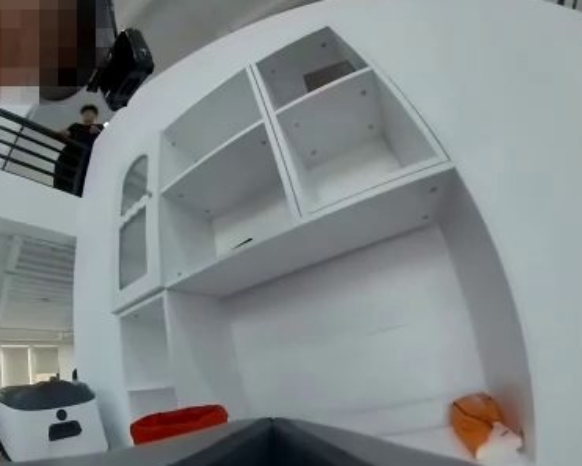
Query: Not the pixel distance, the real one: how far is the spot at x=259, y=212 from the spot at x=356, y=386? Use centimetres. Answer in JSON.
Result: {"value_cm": 58.2}
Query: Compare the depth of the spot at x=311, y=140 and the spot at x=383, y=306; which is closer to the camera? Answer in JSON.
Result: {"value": "spot at x=383, y=306"}
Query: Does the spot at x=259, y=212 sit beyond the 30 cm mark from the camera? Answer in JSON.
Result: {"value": true}
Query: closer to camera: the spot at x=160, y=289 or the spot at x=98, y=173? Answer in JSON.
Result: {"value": "spot at x=160, y=289"}
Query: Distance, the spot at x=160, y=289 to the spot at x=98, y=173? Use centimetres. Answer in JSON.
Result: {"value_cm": 193.2}
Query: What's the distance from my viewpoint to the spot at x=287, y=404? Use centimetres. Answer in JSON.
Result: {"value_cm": 52.7}
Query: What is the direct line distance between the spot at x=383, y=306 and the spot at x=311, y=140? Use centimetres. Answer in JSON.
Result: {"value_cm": 47.0}
